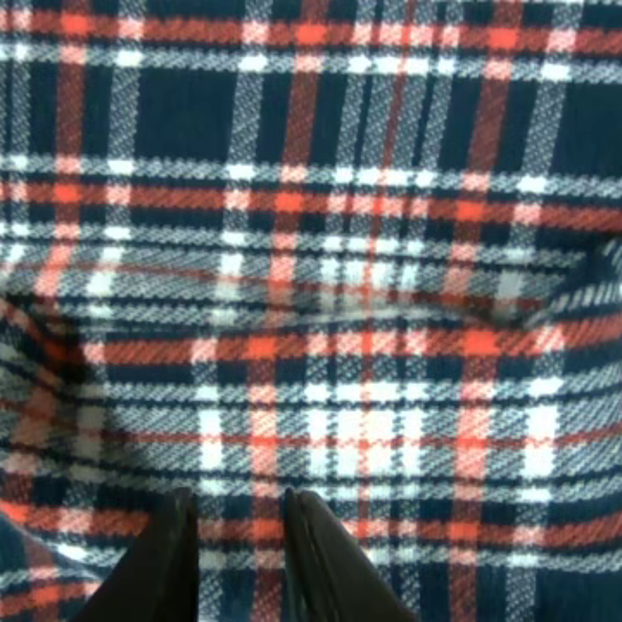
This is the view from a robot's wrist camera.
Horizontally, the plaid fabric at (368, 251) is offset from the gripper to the right.
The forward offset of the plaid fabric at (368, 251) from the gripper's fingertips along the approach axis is 4.8cm.
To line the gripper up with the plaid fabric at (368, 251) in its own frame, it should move 2.5cm right and 3.1cm up.
